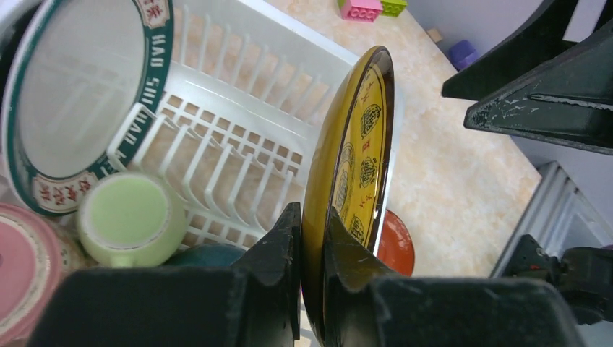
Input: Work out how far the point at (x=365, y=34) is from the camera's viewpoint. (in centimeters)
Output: Somewhere near 54.3 centimeters.
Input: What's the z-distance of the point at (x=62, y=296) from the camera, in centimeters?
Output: Estimated at 3.2 centimeters.
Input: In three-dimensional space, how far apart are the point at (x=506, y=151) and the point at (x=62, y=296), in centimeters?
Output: It's about 70.0 centimeters.
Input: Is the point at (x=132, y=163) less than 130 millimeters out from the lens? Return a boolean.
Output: false
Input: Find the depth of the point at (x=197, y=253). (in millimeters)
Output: It's about 284 millimeters away.
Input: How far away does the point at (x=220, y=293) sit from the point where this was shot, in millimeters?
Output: About 34 millimeters from the camera.
